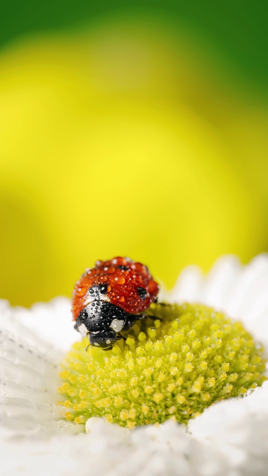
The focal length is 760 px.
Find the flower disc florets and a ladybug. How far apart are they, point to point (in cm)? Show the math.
Flower disc florets: pixel (163, 368), depth ≈ 4.6 cm
Ladybug: pixel (112, 299), depth ≈ 4.5 cm
Gap across the image ≈ 0.5 cm
Depth gap = 4.6 − 4.5 = 0.1 cm
Distance = √(gap across the image² + depth gap²) = √(0.5² + 0.1²) = 0.5 cm
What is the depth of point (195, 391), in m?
0.04
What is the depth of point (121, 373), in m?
0.05
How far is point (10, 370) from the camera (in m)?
0.05
